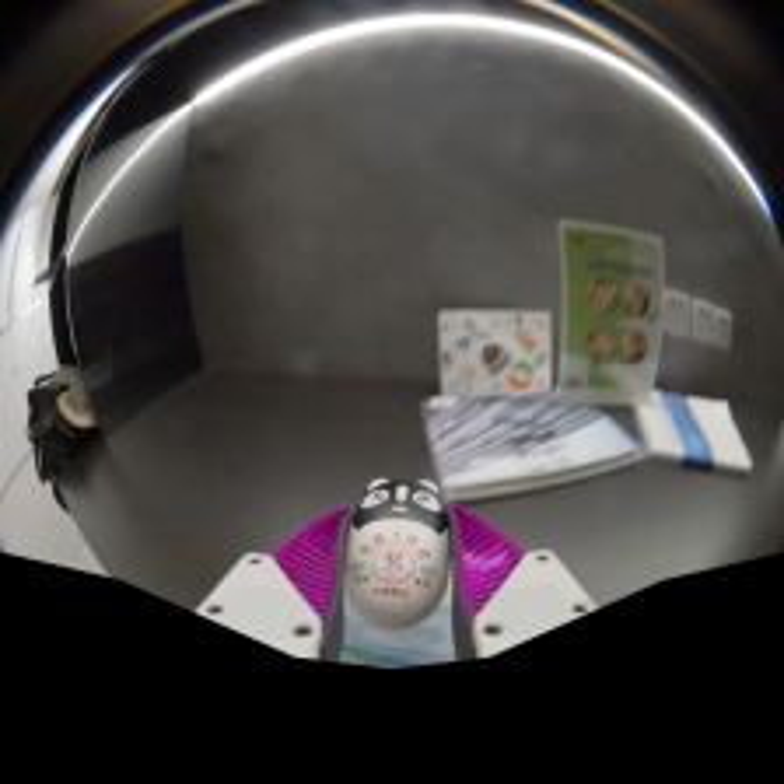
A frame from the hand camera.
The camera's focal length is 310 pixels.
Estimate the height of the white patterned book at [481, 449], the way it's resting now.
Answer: Its top is 2.5 centimeters up.
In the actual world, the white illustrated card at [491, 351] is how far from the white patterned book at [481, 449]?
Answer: 20.9 centimeters
